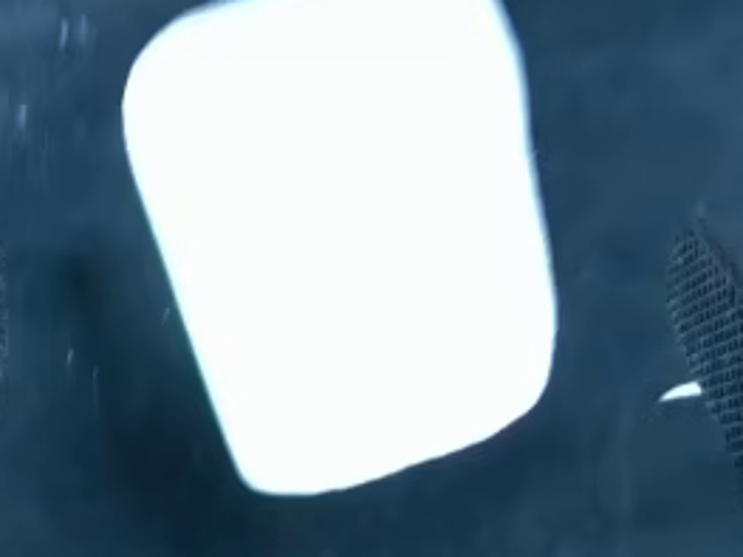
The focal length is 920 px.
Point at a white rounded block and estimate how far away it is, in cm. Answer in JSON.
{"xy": [326, 128], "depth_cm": 13.7}
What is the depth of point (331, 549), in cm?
19.5
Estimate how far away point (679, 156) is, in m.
0.169
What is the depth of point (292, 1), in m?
0.133
